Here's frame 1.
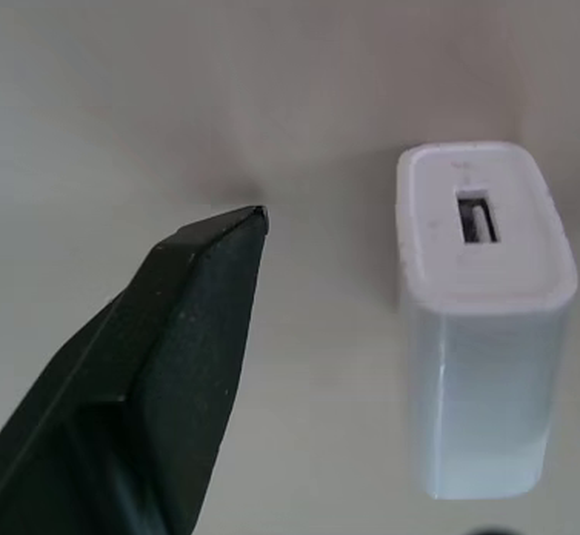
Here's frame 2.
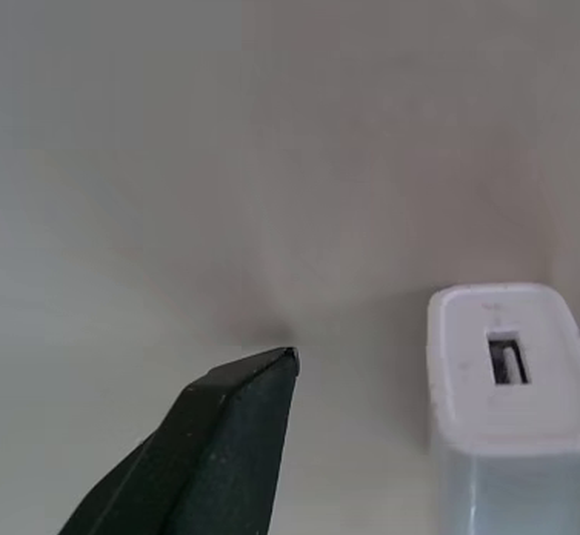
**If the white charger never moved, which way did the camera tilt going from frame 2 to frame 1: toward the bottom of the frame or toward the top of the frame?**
toward the bottom of the frame

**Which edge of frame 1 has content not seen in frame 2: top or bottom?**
bottom

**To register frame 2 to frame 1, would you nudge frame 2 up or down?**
up

